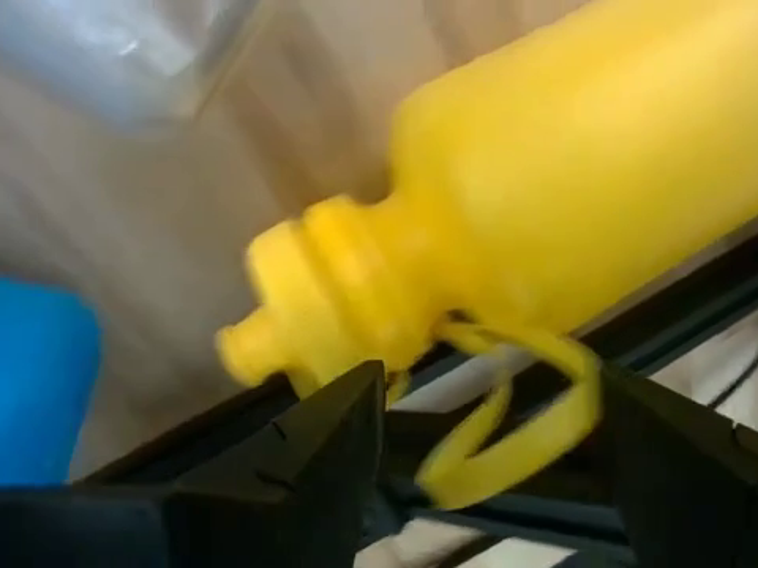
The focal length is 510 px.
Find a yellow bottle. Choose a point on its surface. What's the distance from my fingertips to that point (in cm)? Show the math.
Where the fingertips would meet: pixel (490, 377), depth ≈ 11.0 cm
Yellow bottle: pixel (602, 144), depth ≈ 11.1 cm
Forward = object depth - fingertip depth = 11.1 - 11.0 = 0.1 cm
Right of the fingertips ≈ 2.5 cm
Down from the fingertips ≈ -5.0 cm
Total distance = √(forward² + right² + down²) = √(0.1² + 2.5² + (-5.0)²) = 5.6 cm
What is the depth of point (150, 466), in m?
0.157
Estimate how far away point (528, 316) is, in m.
0.121
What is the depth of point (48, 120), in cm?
12.2
